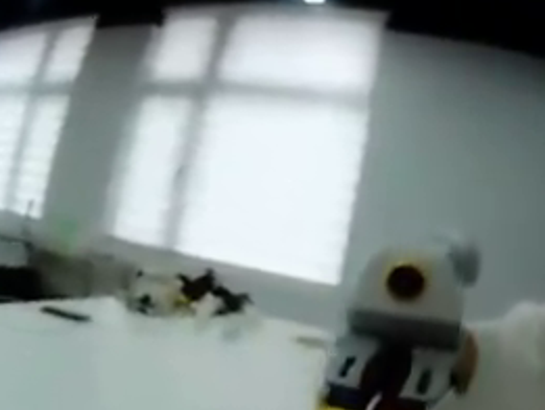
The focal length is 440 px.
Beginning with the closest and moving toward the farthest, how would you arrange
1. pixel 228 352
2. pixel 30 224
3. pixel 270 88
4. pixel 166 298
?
pixel 228 352 → pixel 166 298 → pixel 270 88 → pixel 30 224

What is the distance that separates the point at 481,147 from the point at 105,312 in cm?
207.7

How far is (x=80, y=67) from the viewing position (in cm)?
316.8

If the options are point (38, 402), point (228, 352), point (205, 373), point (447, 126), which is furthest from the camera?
point (447, 126)

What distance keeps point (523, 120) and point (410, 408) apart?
8.249 feet

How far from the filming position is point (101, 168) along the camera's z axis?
2.945 m

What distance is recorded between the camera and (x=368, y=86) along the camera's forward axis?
253.4 cm

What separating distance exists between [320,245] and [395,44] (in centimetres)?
130.9

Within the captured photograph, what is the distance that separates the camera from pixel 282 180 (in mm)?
2584

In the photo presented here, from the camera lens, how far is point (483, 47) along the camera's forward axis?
2.363 m

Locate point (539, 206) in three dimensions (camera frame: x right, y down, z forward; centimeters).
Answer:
(147.5, -2.7, 213.7)

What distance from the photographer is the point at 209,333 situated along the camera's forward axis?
1.525 meters

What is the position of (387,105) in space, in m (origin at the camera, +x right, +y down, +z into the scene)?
(0.655, -0.591, 2.478)

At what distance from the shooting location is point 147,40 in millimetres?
3030

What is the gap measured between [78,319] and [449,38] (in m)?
2.465

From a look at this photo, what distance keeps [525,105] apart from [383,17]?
1038mm

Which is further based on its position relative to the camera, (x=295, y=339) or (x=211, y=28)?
(x=211, y=28)

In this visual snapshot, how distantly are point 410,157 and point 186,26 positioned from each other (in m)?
1.816

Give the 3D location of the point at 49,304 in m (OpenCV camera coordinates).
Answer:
(-0.814, 0.328, 1.417)

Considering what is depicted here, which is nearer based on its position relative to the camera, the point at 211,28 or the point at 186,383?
the point at 186,383

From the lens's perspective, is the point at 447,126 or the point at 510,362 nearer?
the point at 510,362

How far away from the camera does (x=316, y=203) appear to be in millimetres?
2510

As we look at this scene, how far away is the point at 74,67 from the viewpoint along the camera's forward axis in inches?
125.58
